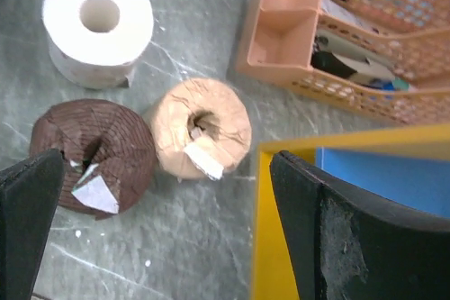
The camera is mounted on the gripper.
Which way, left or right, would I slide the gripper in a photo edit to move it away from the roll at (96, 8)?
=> right
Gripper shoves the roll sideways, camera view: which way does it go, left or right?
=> left
